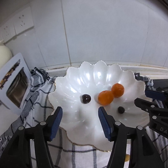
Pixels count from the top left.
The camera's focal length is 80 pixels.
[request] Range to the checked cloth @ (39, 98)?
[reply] Its depth is about 249 mm.
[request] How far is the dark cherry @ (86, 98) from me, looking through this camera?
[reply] Estimated at 227 mm.
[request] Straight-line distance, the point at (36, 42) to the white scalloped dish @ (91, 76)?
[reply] Roughly 251 mm.
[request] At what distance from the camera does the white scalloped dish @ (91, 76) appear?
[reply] Close to 294 mm.
